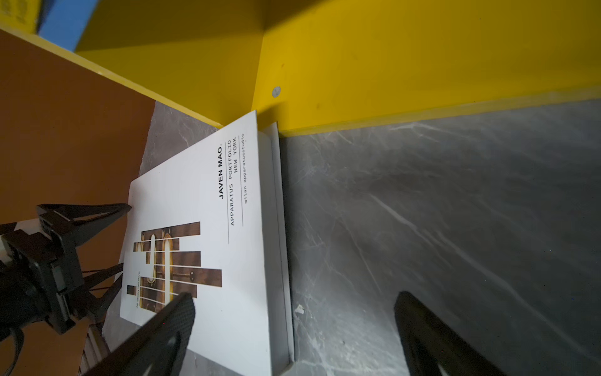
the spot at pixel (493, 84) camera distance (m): 0.101
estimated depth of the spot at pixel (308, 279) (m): 0.151
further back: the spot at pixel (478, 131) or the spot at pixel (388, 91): spot at pixel (388, 91)
